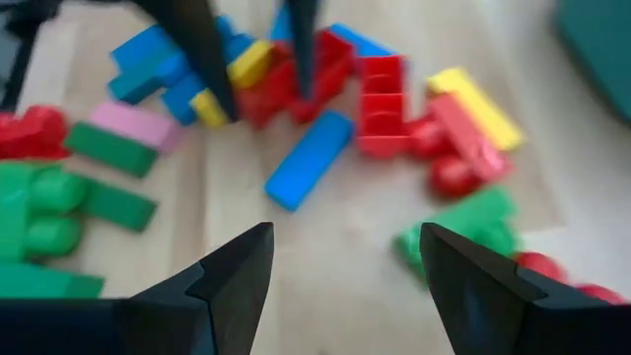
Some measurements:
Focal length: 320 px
Prompt: Tell me whether the green brick at (112, 203) is left or right of the end effector.
Options: left | right
Response: left

Prompt: Tell me whether the blue block at (306, 164) is left or right of the end effector.
Options: right | left
Response: left

Prompt: Tell me whether the green block at (119, 152) is left or right of the end effector.
Options: left | right
Response: left

Prompt: Would a 20 centimeters advance of the TCP along its approach vector fall short of the green block at (119, 152)?
Options: No | Yes
Response: No

Prompt: How far must I push the gripper forward so the fingertips line up with the blue block at (306, 164)?
Options: 74.5 centimeters | 21.6 centimeters | 40.1 centimeters | 11.6 centimeters
Response: 11.6 centimeters

